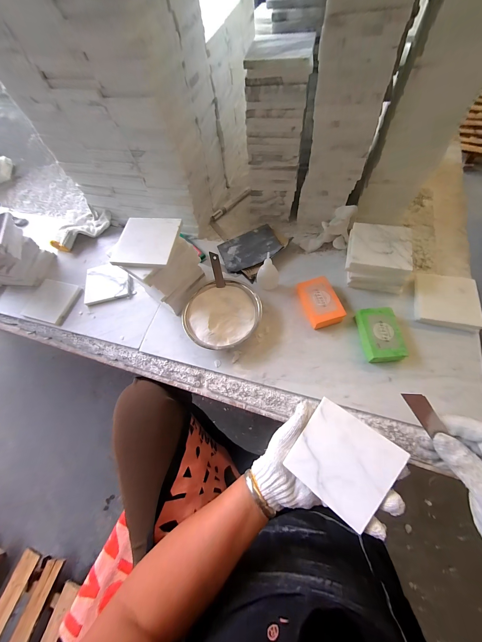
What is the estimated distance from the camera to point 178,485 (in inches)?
15.14

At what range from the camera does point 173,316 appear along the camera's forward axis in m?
0.51

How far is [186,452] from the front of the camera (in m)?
0.42

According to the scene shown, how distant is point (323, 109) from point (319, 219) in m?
0.23

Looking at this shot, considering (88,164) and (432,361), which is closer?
(432,361)

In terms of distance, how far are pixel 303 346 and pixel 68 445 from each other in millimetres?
1499

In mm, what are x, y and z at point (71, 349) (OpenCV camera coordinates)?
(-372, 62, 522)

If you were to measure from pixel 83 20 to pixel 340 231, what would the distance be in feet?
1.67

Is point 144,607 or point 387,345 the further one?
point 387,345

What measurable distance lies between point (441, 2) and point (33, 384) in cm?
204.1

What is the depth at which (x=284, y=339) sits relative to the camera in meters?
0.46

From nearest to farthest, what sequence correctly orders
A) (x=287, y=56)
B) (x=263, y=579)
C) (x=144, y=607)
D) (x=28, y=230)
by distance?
(x=144, y=607) → (x=263, y=579) → (x=287, y=56) → (x=28, y=230)

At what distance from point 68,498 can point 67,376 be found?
2.059 ft

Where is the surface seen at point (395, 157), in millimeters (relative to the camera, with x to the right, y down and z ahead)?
(276, -293, 425)

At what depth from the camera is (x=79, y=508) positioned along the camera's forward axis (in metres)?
1.12

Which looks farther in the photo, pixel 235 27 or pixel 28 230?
pixel 28 230

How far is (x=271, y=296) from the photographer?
50.7 centimetres

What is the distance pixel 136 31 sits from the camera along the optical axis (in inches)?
11.79

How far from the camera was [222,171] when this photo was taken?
0.64 meters

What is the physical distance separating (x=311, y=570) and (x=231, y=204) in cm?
73.5

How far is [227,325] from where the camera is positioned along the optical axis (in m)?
0.45

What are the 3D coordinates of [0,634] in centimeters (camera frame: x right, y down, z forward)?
(-86.6, 113.2, 85.5)

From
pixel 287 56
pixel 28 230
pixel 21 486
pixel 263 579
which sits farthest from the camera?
pixel 21 486
